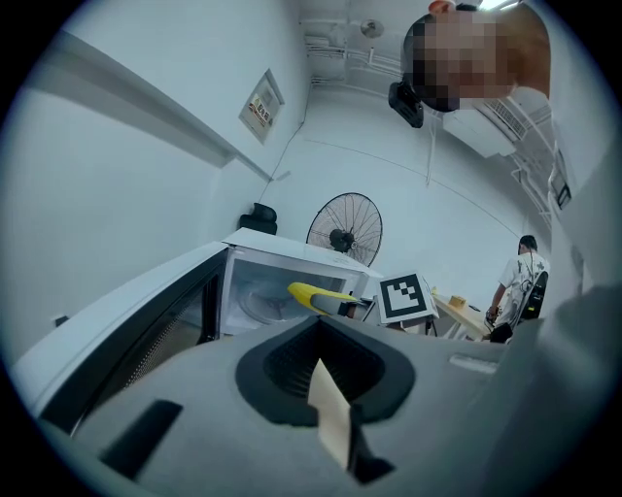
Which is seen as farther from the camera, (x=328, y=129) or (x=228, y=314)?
(x=328, y=129)

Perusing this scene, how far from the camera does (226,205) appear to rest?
112.7cm

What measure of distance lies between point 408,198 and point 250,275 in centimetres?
179.2

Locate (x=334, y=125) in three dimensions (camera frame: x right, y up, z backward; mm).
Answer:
(267, 1515, -1518)

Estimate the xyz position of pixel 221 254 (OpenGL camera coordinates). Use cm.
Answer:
(-15.3, -1.4, -22.0)

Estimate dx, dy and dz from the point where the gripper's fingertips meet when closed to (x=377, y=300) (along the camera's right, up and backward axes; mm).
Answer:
(77, -18, -69)

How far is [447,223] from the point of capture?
145.3cm

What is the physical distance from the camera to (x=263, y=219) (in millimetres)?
1488

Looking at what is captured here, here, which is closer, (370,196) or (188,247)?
(188,247)

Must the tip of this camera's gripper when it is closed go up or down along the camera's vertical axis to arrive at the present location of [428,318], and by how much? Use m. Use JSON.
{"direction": "down", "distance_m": 0.044}

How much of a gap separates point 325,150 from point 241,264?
5.435ft

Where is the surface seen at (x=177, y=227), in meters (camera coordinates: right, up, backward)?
(-0.932, 0.131, -0.789)

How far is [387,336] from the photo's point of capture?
6.7cm

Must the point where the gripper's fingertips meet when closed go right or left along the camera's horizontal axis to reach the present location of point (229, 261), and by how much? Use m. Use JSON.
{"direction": "left", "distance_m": 0.178}

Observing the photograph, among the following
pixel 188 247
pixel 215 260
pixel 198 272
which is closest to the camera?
pixel 198 272

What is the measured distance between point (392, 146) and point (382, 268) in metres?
1.498

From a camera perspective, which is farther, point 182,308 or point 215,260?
point 215,260

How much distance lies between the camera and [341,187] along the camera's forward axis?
158.7 cm

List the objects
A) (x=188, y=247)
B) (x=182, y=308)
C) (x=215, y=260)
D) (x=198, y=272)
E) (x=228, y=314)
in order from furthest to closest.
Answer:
1. (x=188, y=247)
2. (x=228, y=314)
3. (x=215, y=260)
4. (x=198, y=272)
5. (x=182, y=308)

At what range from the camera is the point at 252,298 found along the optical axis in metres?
0.450

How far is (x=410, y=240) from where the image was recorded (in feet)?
5.037

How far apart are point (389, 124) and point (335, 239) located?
5.611 ft

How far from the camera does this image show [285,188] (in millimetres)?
1667

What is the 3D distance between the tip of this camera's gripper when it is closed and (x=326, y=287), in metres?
0.380

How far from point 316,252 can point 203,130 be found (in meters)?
1.024

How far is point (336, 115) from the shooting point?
149.5 cm

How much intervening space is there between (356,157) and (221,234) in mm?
1661
